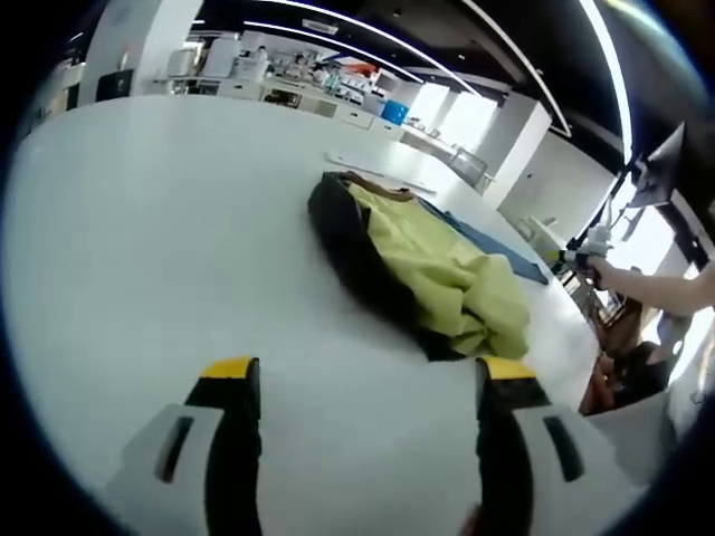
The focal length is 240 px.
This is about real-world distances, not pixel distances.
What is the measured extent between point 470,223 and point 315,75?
624.4 cm

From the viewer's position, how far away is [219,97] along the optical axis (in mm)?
637

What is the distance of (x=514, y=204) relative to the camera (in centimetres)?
421.2

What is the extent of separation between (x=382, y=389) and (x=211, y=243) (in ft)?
0.614

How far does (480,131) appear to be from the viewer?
4.344 meters

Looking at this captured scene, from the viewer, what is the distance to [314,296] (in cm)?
18.8

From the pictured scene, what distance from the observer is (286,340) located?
5.93 inches

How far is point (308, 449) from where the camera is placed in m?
0.100

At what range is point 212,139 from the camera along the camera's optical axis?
331 millimetres

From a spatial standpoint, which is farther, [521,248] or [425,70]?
[425,70]

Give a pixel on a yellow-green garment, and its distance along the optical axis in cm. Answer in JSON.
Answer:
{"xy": [441, 279], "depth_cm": 20.6}

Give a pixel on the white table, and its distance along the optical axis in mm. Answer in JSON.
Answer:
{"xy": [168, 257], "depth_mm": 150}

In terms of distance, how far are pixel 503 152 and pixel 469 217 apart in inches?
157.97

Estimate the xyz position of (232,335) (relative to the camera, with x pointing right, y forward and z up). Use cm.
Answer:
(-9.0, 13.4, -4.9)

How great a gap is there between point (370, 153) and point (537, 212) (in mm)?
4736

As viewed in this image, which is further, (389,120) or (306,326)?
(389,120)

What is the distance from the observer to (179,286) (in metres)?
0.138

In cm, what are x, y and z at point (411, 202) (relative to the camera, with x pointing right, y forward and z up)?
(8.4, 42.0, 11.2)

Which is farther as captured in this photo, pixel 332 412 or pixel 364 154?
pixel 364 154

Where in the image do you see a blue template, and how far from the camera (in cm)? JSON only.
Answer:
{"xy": [492, 243], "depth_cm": 48.3}
